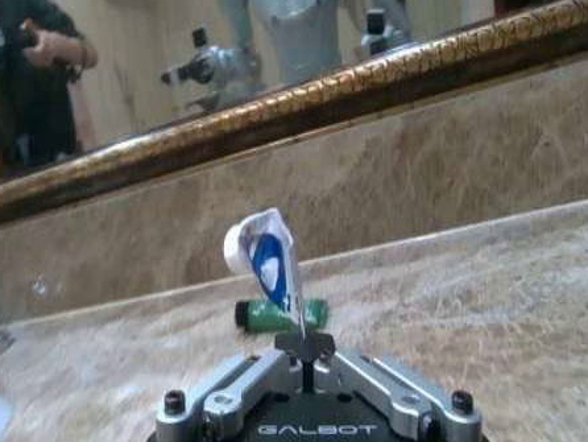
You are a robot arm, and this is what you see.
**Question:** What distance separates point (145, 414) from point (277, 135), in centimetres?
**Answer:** Around 29 centimetres, point to point.

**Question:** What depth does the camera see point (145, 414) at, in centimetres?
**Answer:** It's about 41 centimetres away.

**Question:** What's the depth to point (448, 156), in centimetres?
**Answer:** It's 52 centimetres away.

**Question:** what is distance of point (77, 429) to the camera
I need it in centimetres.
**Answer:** Somewhere near 43 centimetres.

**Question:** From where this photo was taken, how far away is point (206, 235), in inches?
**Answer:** I'd estimate 24 inches.

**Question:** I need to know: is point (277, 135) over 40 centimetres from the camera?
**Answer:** yep

